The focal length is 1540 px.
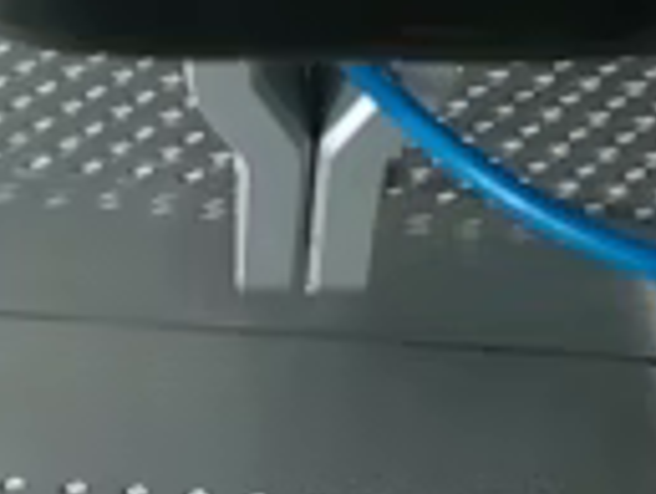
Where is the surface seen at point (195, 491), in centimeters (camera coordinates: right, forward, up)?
(-4.4, 51.0, -8.0)

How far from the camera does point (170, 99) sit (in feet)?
2.025

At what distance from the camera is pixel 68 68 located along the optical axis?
2.028 feet

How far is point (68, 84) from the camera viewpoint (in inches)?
24.12

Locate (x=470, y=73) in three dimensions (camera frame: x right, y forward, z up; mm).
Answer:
(60, 655, 73)

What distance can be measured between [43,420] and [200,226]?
0.338 ft

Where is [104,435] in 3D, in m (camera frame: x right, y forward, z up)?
(-0.075, 0.516, -0.063)

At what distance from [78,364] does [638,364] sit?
20.3cm

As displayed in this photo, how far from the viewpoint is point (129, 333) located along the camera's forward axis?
0.543 m

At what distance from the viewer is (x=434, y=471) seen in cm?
53.2

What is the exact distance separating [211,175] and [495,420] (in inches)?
5.61

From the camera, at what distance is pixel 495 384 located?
55.9 cm

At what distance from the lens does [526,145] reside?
0.636 meters

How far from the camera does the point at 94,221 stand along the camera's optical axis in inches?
22.51

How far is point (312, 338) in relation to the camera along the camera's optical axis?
55.6 centimetres
